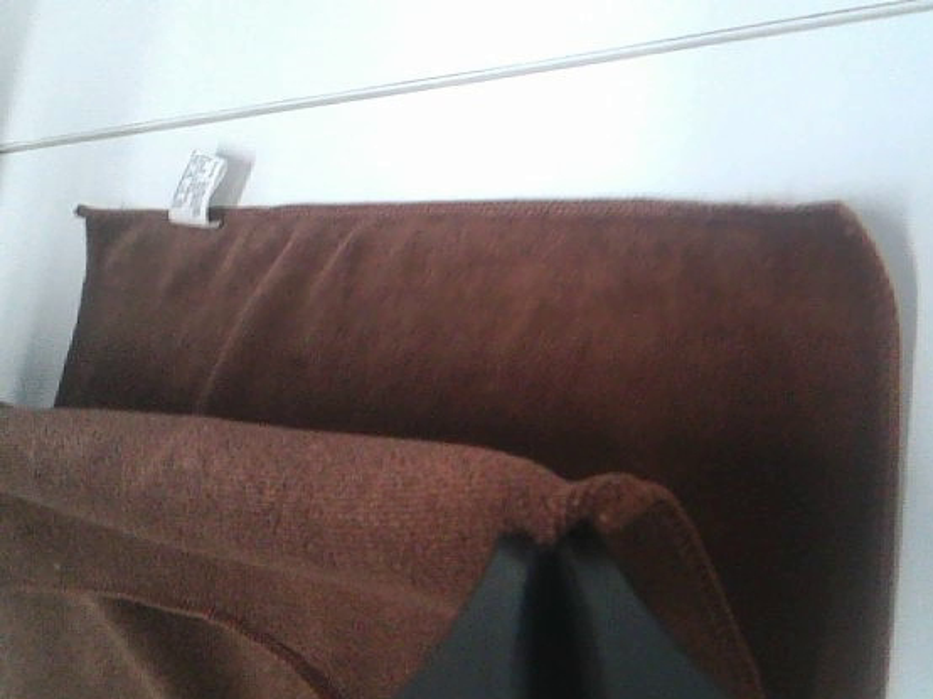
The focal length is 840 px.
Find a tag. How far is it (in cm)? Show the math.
Location: (197, 187)
Opposite edges: (193, 226), (202, 151)
Size in pixels = √((202 − 193)² + (226 − 151)²) = 76 px
True size ≈ 2.9 cm
Depth = focal length × true size / size in pixels = 840 × 2.9 / 76 = 32.1 cm
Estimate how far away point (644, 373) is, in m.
0.22
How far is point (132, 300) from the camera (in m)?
0.34
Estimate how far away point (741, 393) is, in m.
0.21
